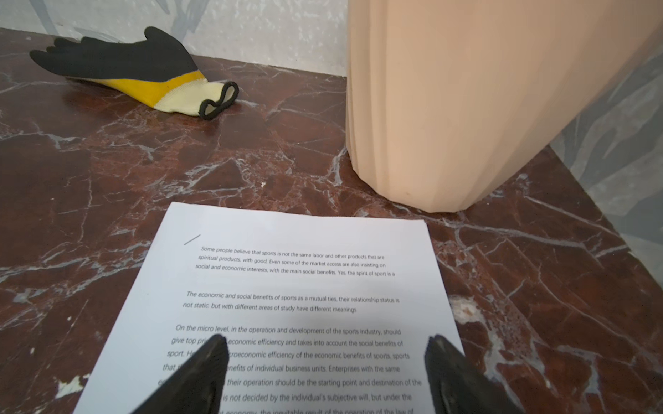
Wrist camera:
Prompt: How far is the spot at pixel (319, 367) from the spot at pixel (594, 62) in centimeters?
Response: 19.9 cm.

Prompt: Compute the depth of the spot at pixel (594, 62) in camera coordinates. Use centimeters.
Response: 11.4 cm.

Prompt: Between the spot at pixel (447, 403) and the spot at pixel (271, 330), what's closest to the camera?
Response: The spot at pixel (447, 403).

